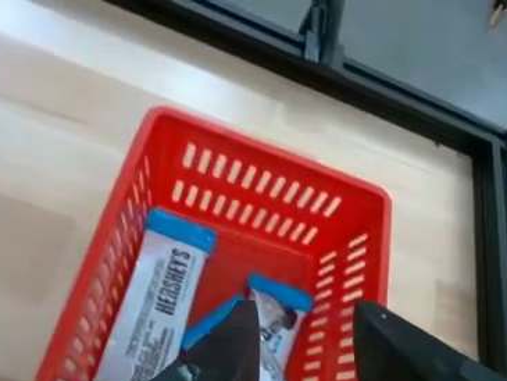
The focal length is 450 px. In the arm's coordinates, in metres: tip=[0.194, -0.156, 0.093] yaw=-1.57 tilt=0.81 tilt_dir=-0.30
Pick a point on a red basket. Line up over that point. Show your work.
Red basket: at (299, 217)
Spot straight below the gripper: (226, 377)
Offset right in the picture ≈ 0.030 m
Offset up in the picture ≈ 0.076 m
Picture right, in the arm's axes = (cos(yaw), sin(yaw)) = (cos(-1.57), sin(-1.57)) = (0.001, -1.000)
Picture up, in the arm's axes = (-sin(yaw), cos(yaw)) = (1.000, 0.001)
Move = offset right × picture right + offset up × picture up = 0.030 × (0.001, -1.000) + 0.076 × (1.000, 0.001) = (0.076, -0.030) m
New position = tip + move = (0.194, -0.156) + (0.076, -0.030) = (0.270, -0.186) m
Distance to move = √(0.076² + (-0.030)²) = 0.082 m
Lined up to begin with (within 0.02 m)? 0.082 ≥ 0.02, so no
